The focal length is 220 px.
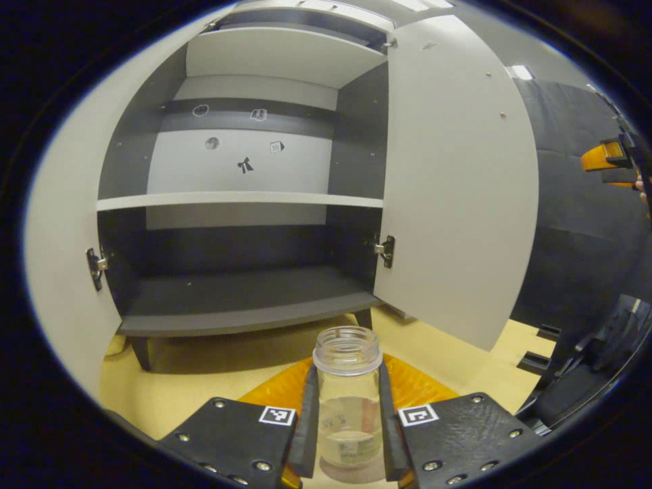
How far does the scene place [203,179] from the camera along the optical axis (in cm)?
48.1

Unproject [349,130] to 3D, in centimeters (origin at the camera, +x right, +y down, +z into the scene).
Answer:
(5.6, -35.1, 51.0)

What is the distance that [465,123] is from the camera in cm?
22.0

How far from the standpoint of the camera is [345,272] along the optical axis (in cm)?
53.3

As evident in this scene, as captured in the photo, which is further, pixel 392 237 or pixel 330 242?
pixel 330 242

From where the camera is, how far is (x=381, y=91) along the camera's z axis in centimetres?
37.1

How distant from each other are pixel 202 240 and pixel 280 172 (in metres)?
0.291

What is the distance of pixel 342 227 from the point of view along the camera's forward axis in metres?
0.534

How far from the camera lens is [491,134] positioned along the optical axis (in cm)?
19.0

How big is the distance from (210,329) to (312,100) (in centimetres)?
70.7

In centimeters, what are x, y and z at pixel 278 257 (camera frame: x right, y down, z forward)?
(-12.8, 3.8, 57.8)

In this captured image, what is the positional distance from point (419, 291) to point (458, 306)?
0.077 metres

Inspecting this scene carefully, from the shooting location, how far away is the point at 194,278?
1.439 ft

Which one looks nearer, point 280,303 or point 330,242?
point 280,303

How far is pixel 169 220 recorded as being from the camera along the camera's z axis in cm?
44.2

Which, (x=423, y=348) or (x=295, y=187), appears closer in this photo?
(x=423, y=348)

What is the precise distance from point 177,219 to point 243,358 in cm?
39.9
